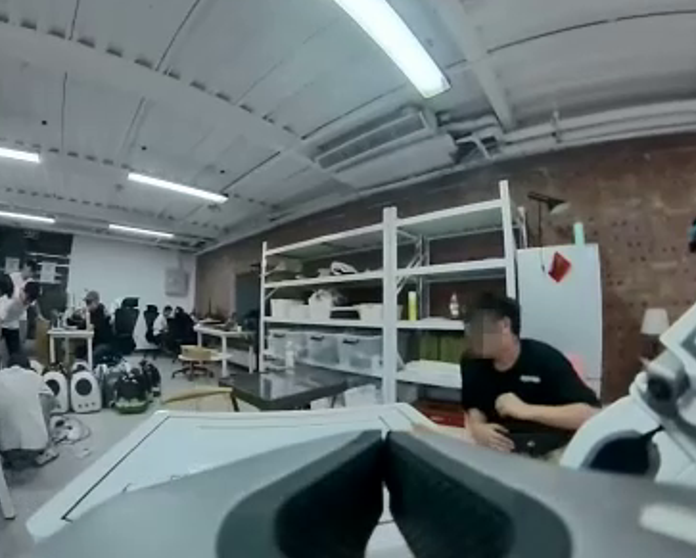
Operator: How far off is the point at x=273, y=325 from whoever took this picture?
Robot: Approximately 3.81 m
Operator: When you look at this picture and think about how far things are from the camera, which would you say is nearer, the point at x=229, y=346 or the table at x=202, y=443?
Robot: The table at x=202, y=443
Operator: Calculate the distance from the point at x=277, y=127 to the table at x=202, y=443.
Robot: Approximately 2.90 m
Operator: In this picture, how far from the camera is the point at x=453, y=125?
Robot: Approximately 2.33 m
